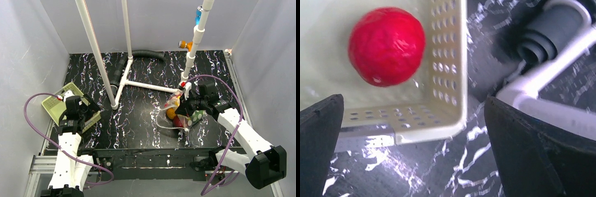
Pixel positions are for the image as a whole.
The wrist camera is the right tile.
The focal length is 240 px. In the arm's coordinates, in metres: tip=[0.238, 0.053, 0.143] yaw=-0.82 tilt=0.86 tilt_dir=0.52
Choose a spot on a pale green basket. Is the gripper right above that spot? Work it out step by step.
Pale green basket: pixel (446, 20)
Where the gripper would land: (393, 87)
Gap right in the picture ≈ 0.053 m
Gap up in the picture ≈ 0.064 m
Picture right, in the arm's axes = (cos(yaw), sin(yaw)) = (cos(-0.82), sin(-0.82)) = (0.682, -0.731)
Picture up, in the arm's axes = (-sin(yaw), cos(yaw)) = (0.731, 0.682)
Move = gap right * picture right + gap up * picture up = 0.053 * (0.682, -0.731) + 0.064 * (0.731, 0.682) = (0.083, 0.005) m
New position = tip + move = (0.238, 0.053) + (0.083, 0.005) = (0.321, 0.058) m
Length of the move = sqrt(0.083^2 + 0.005^2) = 0.083 m
Lined up (within 0.02 m)? 0.083 >= 0.02, so no
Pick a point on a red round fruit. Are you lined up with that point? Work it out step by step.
Red round fruit: pixel (387, 46)
Where the gripper would land: (393, 87)
Gap right in the picture ≈ -0.008 m
Gap up in the picture ≈ 0.037 m
Picture right, in the arm's axes = (cos(yaw), sin(yaw)) = (cos(-0.82), sin(-0.82)) = (0.682, -0.731)
Picture up, in the arm's axes = (-sin(yaw), cos(yaw)) = (0.731, 0.682)
Move = gap right * picture right + gap up * picture up = -0.008 * (0.682, -0.731) + 0.037 * (0.731, 0.682) = (0.022, 0.031) m
New position = tip + move = (0.238, 0.053) + (0.022, 0.031) = (0.260, 0.084) m
Length of the move = sqrt(0.022^2 + 0.031^2) = 0.038 m
Lined up (within 0.02 m)? 0.038 >= 0.02, so no
